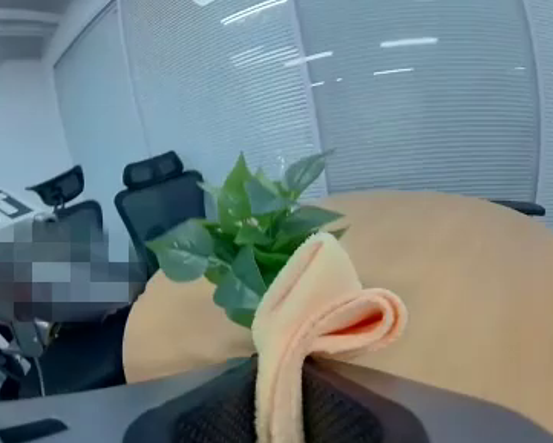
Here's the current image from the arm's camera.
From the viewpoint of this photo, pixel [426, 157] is 94 cm away.
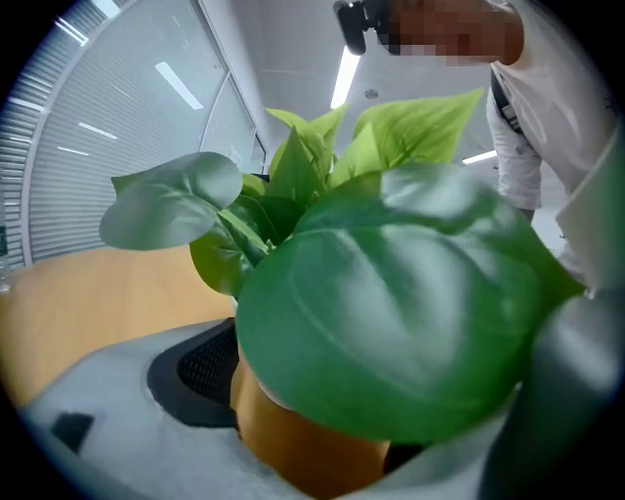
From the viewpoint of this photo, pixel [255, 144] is 219 cm away.
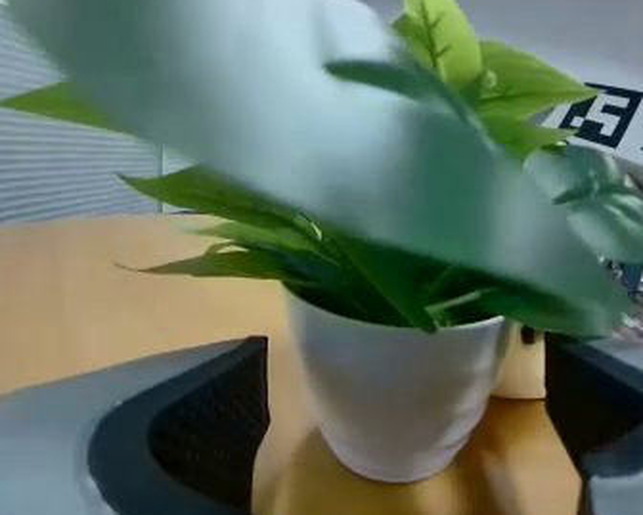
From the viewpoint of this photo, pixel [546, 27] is 200 cm away.
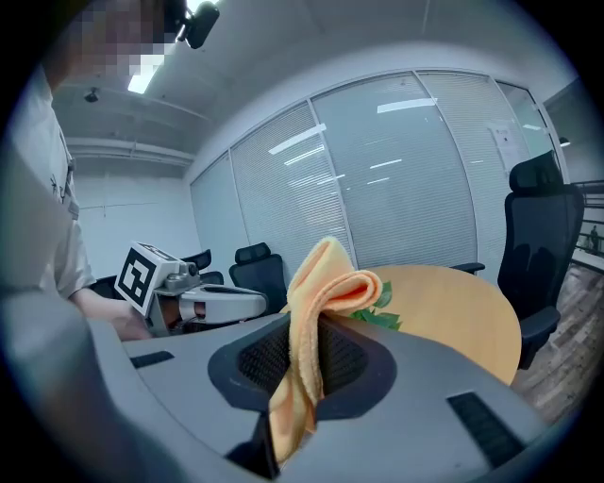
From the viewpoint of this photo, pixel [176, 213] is 176 cm away.
